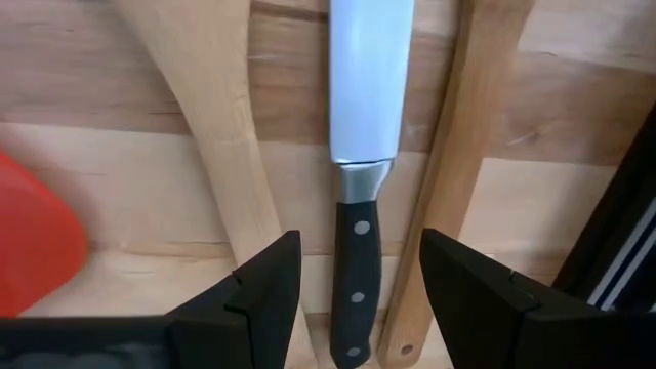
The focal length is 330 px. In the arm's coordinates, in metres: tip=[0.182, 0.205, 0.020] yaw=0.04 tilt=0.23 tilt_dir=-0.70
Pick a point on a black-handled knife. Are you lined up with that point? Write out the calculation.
Black-handled knife: at (358, 205)
Spot straight below the gripper: (351, 200)
Gap right in the image ≈ 0.003 m
Gap up in the image ≈ -0.002 m
Image right, in the arm's axes = (cos(yaw), sin(yaw)) = (cos(0.04), sin(0.04)) = (0.999, 0.040)
Image up, in the arm's axes = (-sin(yaw), cos(yaw)) = (-0.040, 0.999)
Move = gap right * image right + gap up * image up = 0.003 * (0.999, 0.040) + (-0.002) * (-0.040, 0.999) = (0.003, -0.002) m
Target = tip + move = (0.182, 0.205) + (0.003, -0.002) = (0.185, 0.203) m
Length of the move = sqrt(0.003^2 + (-0.002)^2) = 0.004 m
Lined up (within 0.02 m)? 0.004 < 0.02, so yes
